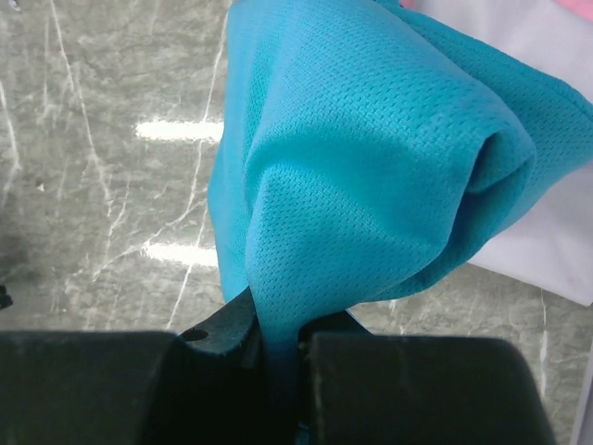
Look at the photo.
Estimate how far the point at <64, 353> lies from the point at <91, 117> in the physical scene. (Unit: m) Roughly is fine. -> 0.44
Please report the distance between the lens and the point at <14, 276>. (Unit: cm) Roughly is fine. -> 47
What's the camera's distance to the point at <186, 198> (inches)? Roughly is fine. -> 15
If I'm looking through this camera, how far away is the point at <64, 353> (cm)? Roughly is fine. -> 3
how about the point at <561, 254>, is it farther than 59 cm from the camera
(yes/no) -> No.
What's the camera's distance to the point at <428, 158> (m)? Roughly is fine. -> 0.08
